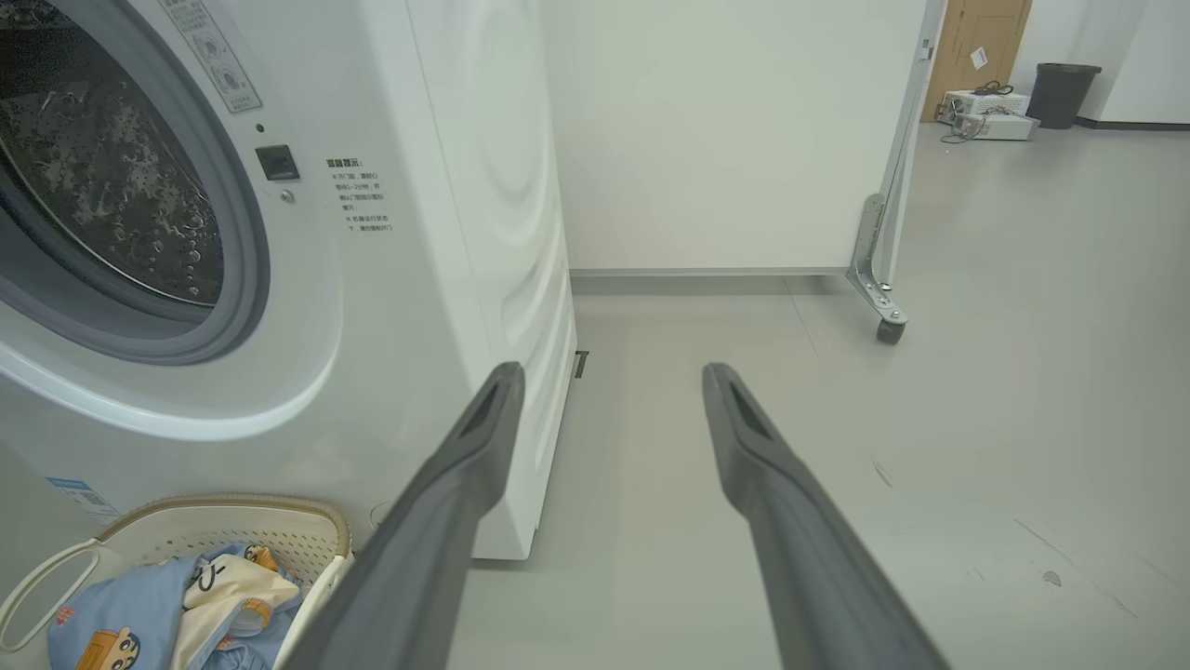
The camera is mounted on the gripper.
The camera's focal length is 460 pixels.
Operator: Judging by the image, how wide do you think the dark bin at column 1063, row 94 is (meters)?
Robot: Close to 0.228 m.
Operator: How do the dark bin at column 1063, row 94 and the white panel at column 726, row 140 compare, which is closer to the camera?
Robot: The white panel, I think.
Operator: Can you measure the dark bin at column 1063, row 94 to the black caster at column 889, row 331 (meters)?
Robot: That's roughly 2.330 m.
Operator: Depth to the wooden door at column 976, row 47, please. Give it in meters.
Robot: 2.153 m, roughly.
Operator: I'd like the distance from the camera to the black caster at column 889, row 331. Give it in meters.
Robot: Around 0.836 m.
